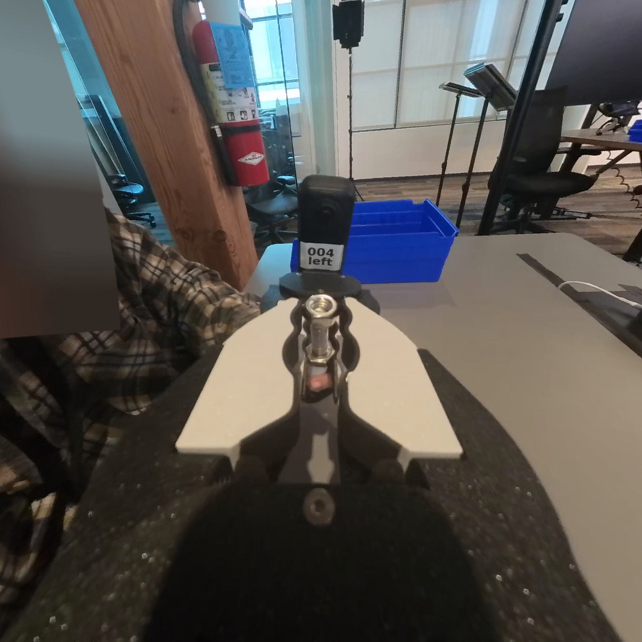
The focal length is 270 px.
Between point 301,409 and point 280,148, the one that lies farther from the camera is point 280,148.
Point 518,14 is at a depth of 352.2 centimetres.
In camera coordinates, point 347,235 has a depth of 23.3 centimetres.
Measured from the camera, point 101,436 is 27.3 centimetres away.
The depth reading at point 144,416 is 6.9 centimetres.
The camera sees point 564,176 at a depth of 202.4 centimetres.
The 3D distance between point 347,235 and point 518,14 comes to 573.5 centimetres.
